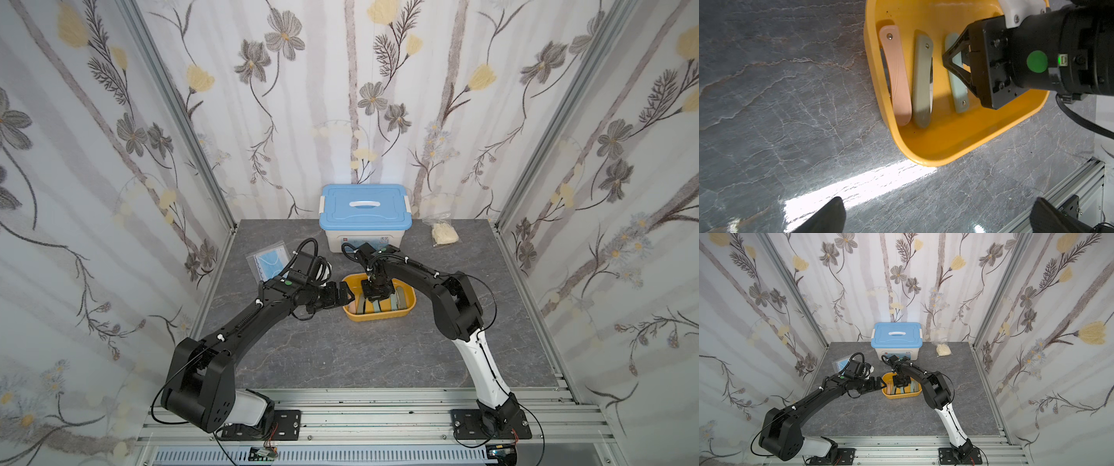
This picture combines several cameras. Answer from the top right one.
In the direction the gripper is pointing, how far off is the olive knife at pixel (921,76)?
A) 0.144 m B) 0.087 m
A)
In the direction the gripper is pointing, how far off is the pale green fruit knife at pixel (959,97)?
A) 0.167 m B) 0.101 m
A)
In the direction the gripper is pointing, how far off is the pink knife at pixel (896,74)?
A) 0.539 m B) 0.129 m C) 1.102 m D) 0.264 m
B)
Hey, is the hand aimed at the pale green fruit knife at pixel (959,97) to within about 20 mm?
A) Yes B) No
B)
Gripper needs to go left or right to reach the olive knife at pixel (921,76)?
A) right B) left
B)
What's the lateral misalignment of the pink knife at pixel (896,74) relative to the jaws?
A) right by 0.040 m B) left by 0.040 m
B)
